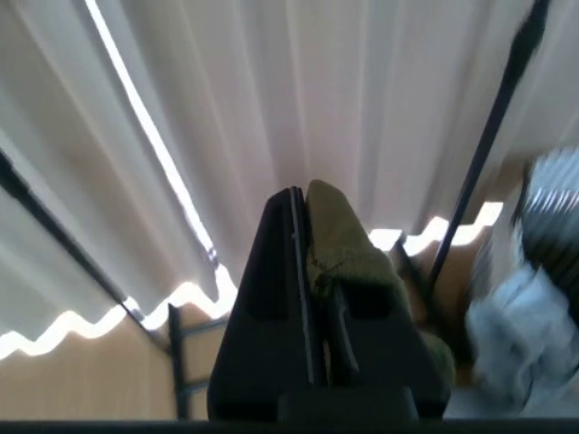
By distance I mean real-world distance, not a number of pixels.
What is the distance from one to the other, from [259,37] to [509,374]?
71.0 centimetres

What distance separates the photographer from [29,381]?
1139 mm

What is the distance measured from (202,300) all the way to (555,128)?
107.6cm

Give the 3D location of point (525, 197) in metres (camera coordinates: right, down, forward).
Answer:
(0.443, -0.038, 0.762)

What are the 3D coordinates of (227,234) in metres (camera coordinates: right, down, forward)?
(-0.162, 0.044, 1.023)

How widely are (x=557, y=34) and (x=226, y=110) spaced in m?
0.661

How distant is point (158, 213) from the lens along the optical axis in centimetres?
89.1

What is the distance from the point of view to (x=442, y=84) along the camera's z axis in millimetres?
828

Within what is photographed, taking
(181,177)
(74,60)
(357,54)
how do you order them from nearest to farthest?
(74,60) < (357,54) < (181,177)

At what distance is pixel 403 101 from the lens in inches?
33.95

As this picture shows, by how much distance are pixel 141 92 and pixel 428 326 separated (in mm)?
936

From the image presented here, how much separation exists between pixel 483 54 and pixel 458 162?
11.80 inches

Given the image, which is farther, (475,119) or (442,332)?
(442,332)

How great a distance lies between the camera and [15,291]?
3.441 feet

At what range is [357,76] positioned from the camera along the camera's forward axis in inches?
28.43

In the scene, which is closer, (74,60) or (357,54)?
(74,60)

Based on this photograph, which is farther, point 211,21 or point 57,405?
point 57,405

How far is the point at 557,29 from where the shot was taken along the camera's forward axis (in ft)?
2.557

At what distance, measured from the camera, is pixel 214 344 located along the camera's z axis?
45.37 inches

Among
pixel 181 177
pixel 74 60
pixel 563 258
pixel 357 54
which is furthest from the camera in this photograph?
pixel 563 258

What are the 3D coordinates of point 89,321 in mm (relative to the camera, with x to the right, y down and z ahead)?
(-613, 320, 1192)

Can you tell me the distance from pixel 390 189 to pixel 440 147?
0.182 meters

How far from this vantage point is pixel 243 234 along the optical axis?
1.066 meters
